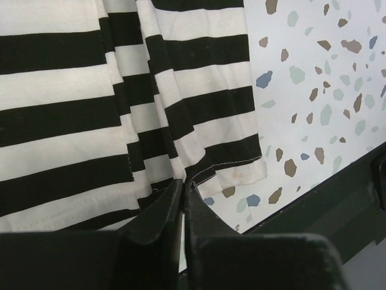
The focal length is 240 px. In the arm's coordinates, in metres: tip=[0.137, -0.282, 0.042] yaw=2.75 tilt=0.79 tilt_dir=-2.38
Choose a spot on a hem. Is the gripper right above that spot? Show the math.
Hem: at (210, 171)
Spot straight below the gripper: (172, 175)
Gap right in the image ≈ 0.022 m
Gap up in the image ≈ 0.005 m
Image right, in the arm's axes = (cos(yaw), sin(yaw)) = (cos(2.75), sin(2.75)) = (-0.924, 0.382)
Image up, in the arm's axes = (-sin(yaw), cos(yaw)) = (-0.382, -0.924)
Move = gap right × image right + gap up × image up = 0.022 × (-0.924, 0.382) + 0.005 × (-0.382, -0.924) = (-0.022, 0.004) m
Goal = tip + move = (0.137, -0.282) + (-0.022, 0.004) = (0.115, -0.278) m
Length of the move = √((-0.022)² + 0.004²) = 0.022 m
Lined up (within 0.02 m)? 0.022 ≥ 0.02, so no
